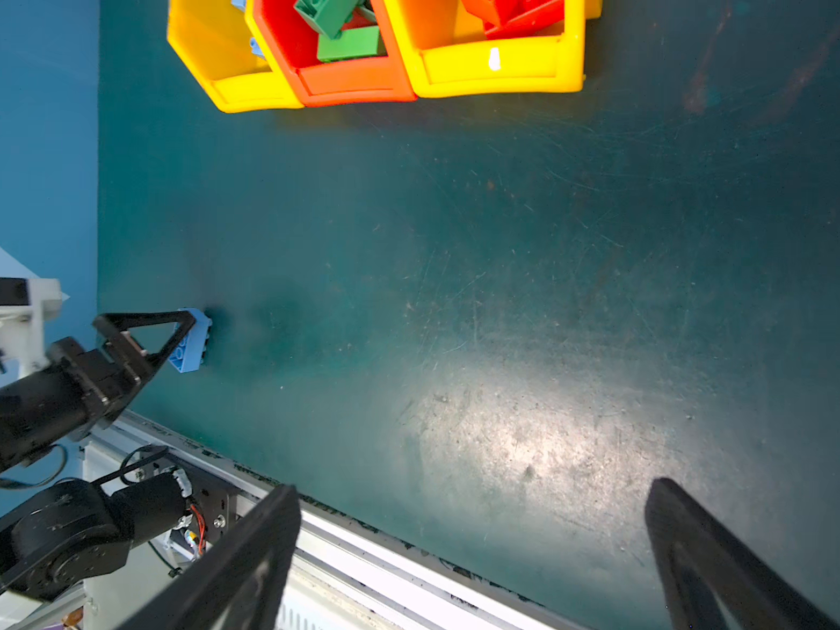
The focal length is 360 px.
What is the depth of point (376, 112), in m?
0.316
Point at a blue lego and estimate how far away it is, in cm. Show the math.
Location: (194, 342)
Opposite edges: (182, 373), (197, 309)
Size in the image = sqrt((197 - 182)^2 + (373 - 309)^2) = 66 px
Real size ≈ 7.3 cm
Depth = focal length * real size / size in the image = 360 * 7.3 / 66 = 39.8 cm
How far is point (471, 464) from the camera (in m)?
0.282
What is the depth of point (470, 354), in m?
0.280
